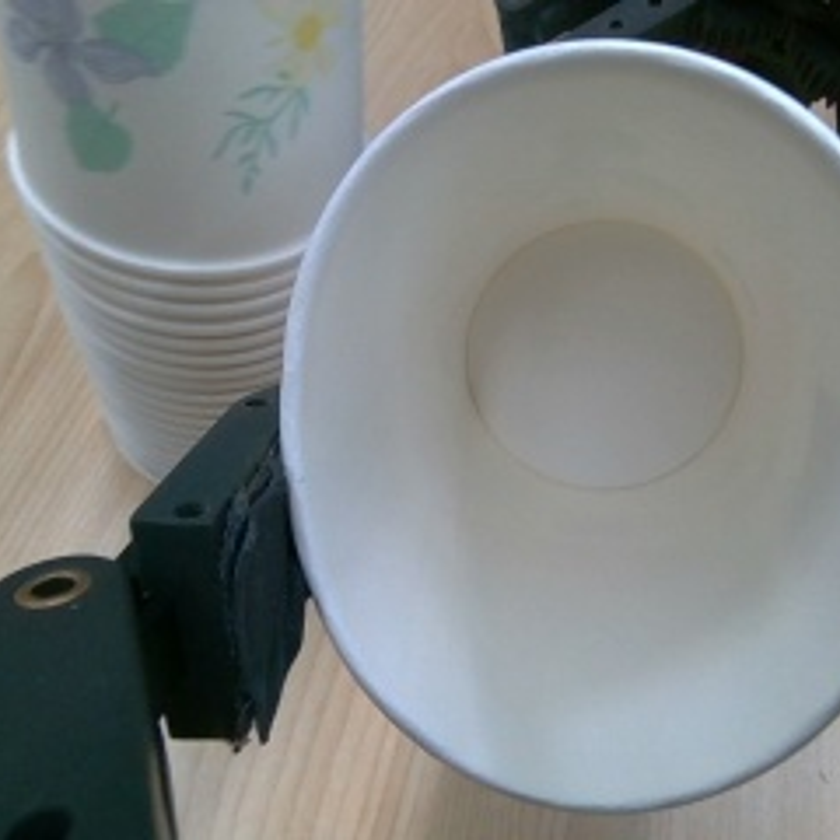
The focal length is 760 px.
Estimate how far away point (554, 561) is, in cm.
10.7
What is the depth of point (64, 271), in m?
0.156
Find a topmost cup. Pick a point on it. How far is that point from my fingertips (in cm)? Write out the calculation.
Where the fingertips would meet: at (562, 463), depth ≈ 11.2 cm
Topmost cup: at (187, 106), depth ≈ 12.2 cm
Forward = object depth - fingertip depth = 12.2 - 11.2 = 1.0 cm
Right of the fingertips ≈ -6.0 cm
Down from the fingertips ≈ -5.7 cm
Straight-line distance = sqrt(forward^2 + right^2 + down^2) = sqrt(1.0^2 + (-6.0)^2 + (-5.7)^2) = 8.3 cm
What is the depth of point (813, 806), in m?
0.211
